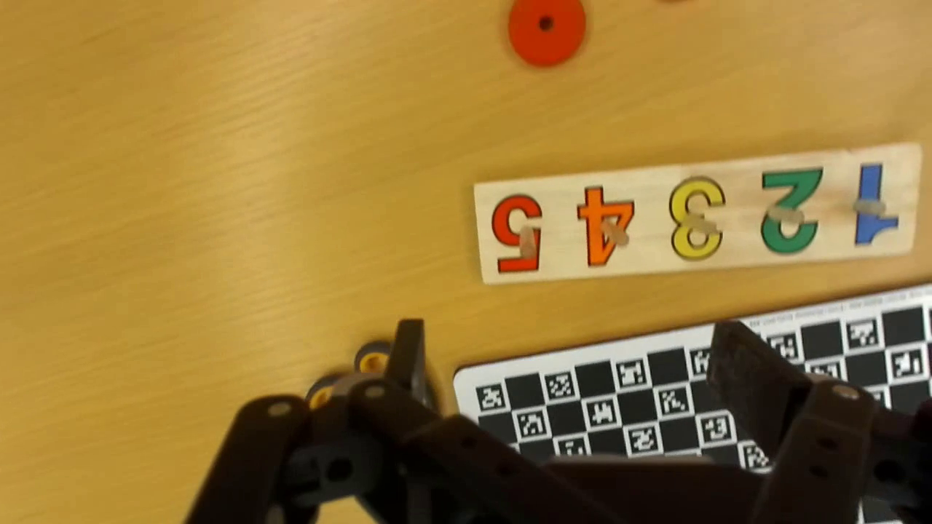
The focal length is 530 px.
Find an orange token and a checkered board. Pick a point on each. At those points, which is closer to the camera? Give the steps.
Orange token: pixel (545, 20), depth ≈ 26.1 cm
Checkered board: pixel (609, 397), depth ≈ 30.0 cm
Depths: 26.1 < 30.0
Closer to the camera: orange token
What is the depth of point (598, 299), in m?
0.297
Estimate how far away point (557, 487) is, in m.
0.078
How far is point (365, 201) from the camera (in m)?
0.295
